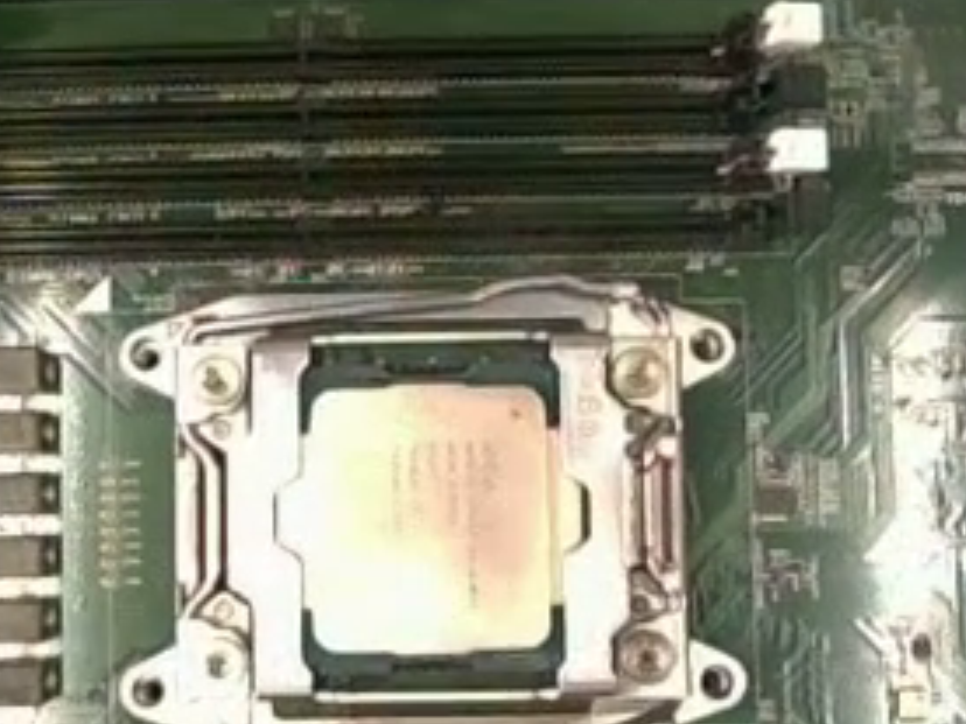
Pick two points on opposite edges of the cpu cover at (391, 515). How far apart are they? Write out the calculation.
Real size ≈ 8.3 cm
Opposite edges: (178, 518), (685, 513)
Apparent size = √((685 − 178)² + (518 − 513)²) = 507 px
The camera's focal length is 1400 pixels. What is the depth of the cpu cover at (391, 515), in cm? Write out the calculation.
Distance = focal length × real size ÷ apparent size = 1400 × 8.3 ÷ 507 = 22.9 cm
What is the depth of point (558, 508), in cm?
22.5
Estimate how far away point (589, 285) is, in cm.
23.0
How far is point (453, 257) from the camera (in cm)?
23.5
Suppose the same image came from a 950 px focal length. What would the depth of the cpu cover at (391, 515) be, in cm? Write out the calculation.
Distance = focal length × real size ÷ apparent size = 950 × 8.3 ÷ 507 = 15.6 cm
